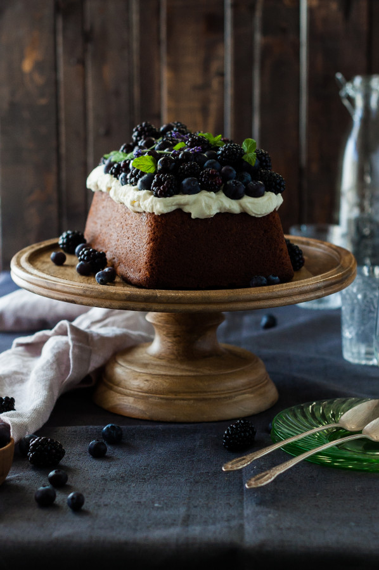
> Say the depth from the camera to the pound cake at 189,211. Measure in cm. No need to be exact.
about 82 cm
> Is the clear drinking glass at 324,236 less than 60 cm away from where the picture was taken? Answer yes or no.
no
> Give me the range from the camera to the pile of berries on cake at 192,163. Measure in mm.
about 822 mm
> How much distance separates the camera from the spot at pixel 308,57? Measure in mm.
about 1459 mm
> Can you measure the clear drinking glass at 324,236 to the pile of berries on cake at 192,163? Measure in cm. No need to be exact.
about 42 cm
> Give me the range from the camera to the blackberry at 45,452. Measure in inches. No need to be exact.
about 29 in
